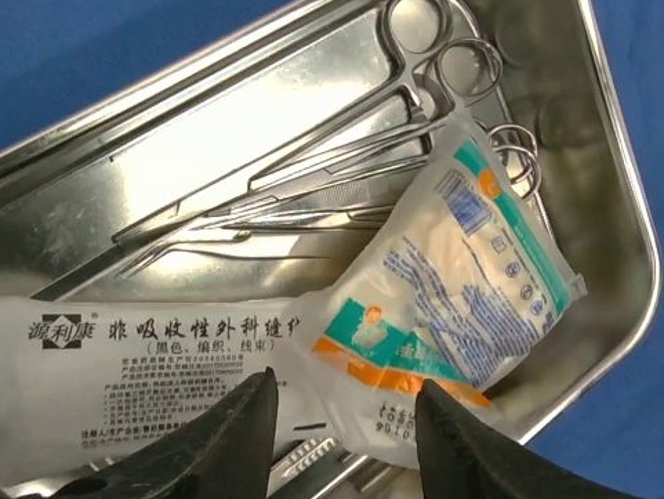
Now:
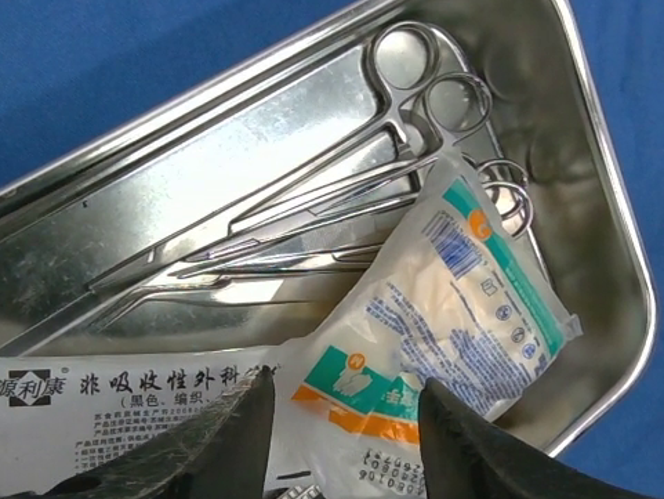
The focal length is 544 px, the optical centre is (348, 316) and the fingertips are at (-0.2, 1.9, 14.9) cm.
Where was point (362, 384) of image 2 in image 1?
[378, 338]
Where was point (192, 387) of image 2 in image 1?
[214, 336]
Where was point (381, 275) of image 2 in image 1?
[397, 230]
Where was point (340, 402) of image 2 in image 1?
[358, 355]
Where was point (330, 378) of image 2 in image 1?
[348, 330]
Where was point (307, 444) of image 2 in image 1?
[325, 395]
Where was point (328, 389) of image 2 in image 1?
[347, 342]
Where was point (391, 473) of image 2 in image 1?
[406, 425]
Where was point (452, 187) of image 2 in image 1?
[462, 146]
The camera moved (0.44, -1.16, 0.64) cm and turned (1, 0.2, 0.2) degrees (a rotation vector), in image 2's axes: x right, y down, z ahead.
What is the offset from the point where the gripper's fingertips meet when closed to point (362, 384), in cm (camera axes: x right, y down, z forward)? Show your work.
Match in image 1: (378, 338)
Lens distortion: small
Without the rotation = (378, 338) rotated by (-1, -0.2, -0.2) degrees = (376, 347)
Parallax in y = 347 - 384 = -37 px
Pixels from centre = 347 - 316 = 31 px
Depth = (focal length * move down - pixels from centre * move ahead) / parallax = (544 * (-1.16) - 31 * 0.64) / (-37) = (-631.04 - 19.84) / (-37) = -650.88 / (-37) = 17.6 cm
Right of the camera = (x - centre x) * depth / focal length = (362 - 348) * 17.6 / 544 = 0.5 cm
Down from the camera = (y - centre y) * depth / focal length = (384 - 316) * 17.6 / 544 = 2.2 cm
Offset = (right, down, depth) - fingertips = (0.5, 2.2, 17.6) - (-0.2, 1.9, 14.9) = (0.7, 0.3, 2.7) cm
Between the fingers? no
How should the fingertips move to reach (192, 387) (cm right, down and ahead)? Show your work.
Match in image 1: (214, 336)
Lens distortion: small
Without the rotation = (214, 336) rotated by (-1, -0.2, -0.2) degrees = (212, 346)
Parallax in y = 346 - 387 = -41 px
Pixels from centre = 346 - 316 = 30 px
Depth = (focal length * move down - pixels from centre * move ahead) / parallax = (544 * (-1.16) - 30 * 0.64) / (-41) = (-631.04 - 19.2) / (-41) = -650.24 / (-41) = 15.9 cm
Right of the camera = (x - centre x) * depth / focal length = (192 - 348) * 15.9 / 544 = -4.6 cm
Down from the camera = (y - centre y) * depth / focal length = (387 - 316) * 15.9 / 544 = 2.1 cm
Offset = (right, down, depth) - fingertips = (-4.6, 2.1, 15.9) - (-0.2, 1.9, 14.9) = (-4.4, 0.2, 1.0) cm
Between the fingers? maybe
